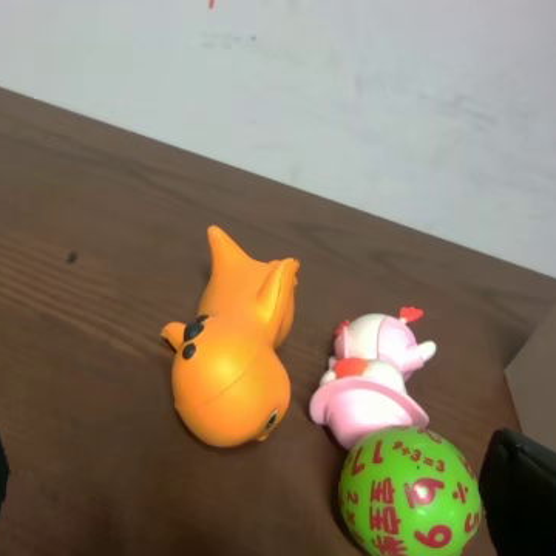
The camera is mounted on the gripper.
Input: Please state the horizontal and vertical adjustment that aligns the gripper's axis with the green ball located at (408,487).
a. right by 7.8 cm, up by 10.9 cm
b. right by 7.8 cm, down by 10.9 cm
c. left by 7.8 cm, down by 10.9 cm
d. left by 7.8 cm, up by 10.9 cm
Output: b.
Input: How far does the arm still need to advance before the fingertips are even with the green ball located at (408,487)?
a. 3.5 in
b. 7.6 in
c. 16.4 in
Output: a.
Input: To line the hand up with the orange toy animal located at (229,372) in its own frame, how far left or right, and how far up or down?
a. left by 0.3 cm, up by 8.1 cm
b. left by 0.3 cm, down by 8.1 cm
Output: b.
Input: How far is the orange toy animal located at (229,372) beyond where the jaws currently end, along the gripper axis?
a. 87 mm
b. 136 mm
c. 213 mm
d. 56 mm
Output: b.
